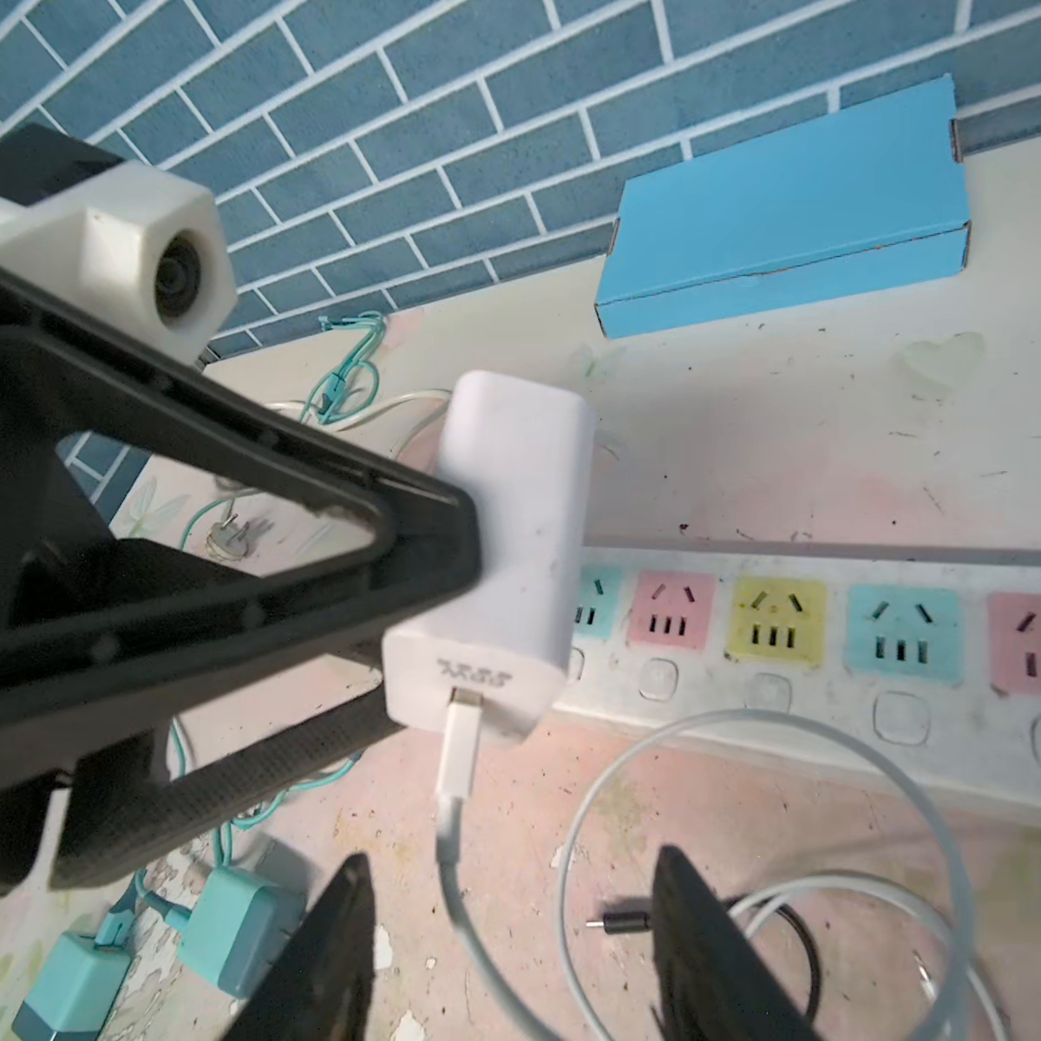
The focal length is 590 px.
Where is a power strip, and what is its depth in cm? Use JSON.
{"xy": [995, 670], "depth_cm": 19.7}
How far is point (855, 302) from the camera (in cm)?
33.3
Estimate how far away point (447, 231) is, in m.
0.525
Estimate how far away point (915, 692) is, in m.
0.203
